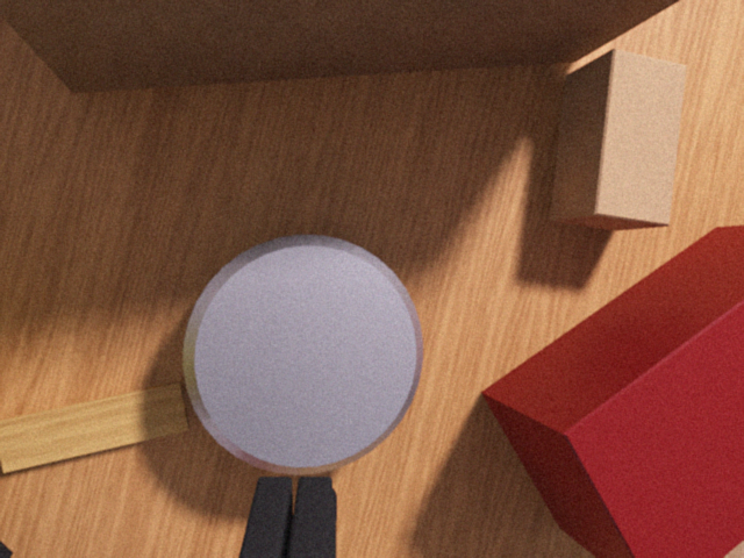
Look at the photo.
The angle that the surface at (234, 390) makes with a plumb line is 90 deg.
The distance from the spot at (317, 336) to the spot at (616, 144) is 14 cm.
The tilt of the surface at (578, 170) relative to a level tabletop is 90 deg.
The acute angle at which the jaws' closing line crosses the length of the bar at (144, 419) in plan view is 11 deg.
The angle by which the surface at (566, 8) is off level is 90 deg.
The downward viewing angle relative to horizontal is 76 deg.
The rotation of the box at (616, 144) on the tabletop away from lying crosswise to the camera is 83 deg.
